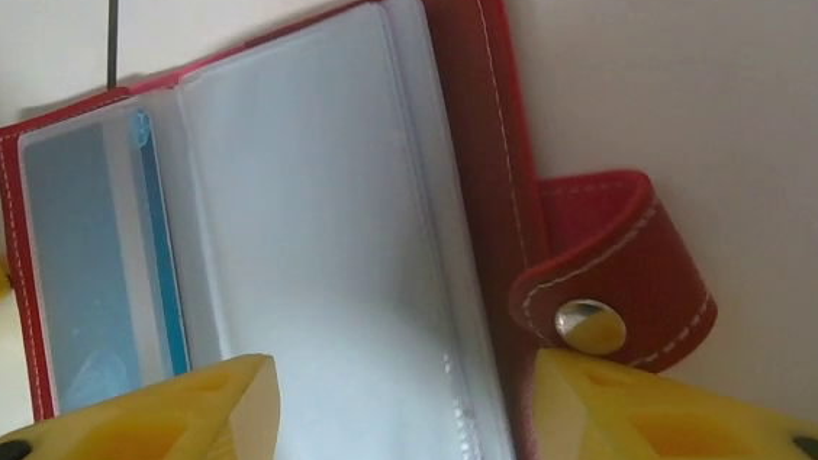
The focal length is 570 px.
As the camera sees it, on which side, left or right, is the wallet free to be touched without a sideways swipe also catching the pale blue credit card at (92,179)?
Right
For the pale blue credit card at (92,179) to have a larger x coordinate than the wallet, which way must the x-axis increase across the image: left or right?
Left
